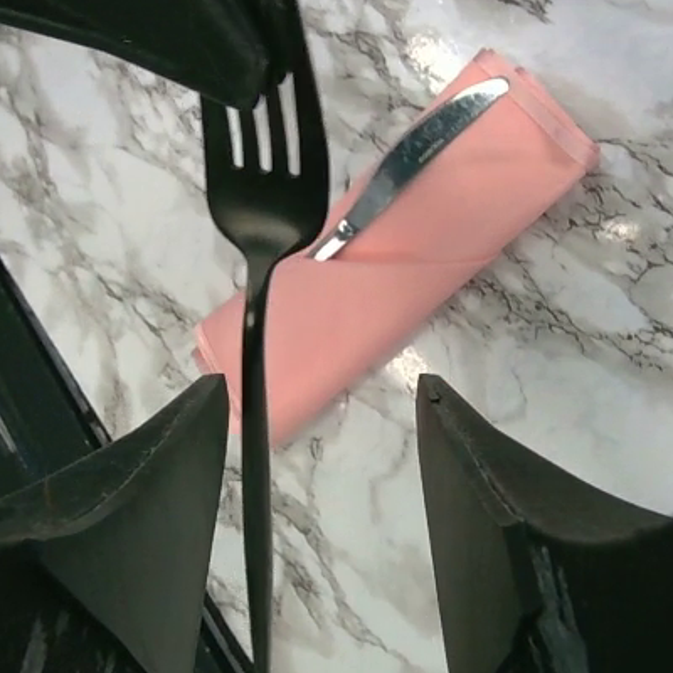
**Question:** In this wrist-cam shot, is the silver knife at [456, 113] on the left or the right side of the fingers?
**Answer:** Right.

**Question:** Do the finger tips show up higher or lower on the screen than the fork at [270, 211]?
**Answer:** Lower.

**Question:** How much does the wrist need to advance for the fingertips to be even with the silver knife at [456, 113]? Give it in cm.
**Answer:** 21.2 cm.

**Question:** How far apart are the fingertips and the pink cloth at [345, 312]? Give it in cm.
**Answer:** 20.8 cm.

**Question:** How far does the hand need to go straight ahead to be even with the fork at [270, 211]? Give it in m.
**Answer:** 0.020 m.

